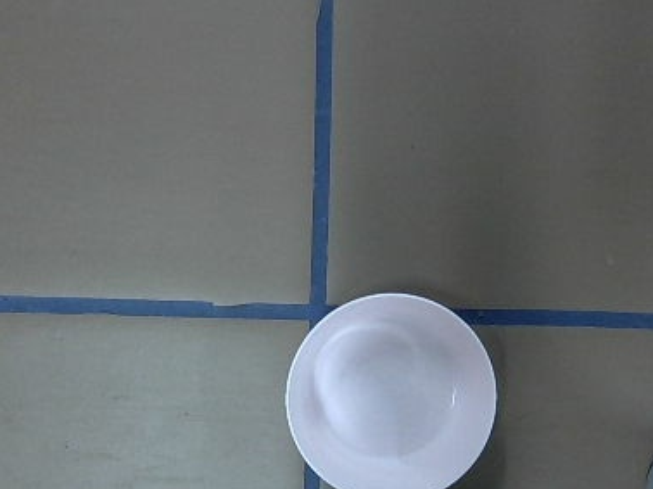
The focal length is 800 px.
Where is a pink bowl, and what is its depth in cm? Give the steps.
Pixel: (393, 398)
Endpoints: (285, 400), (496, 400)
Apparent size = 496 - 285 = 211 px
True size ≈ 12.4 cm
Distance = focal length * true size / apparent size = 800 * 12.4 / 211 = 47.0 cm
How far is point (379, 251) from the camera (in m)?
0.492
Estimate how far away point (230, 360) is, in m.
0.493
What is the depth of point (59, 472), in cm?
49.3
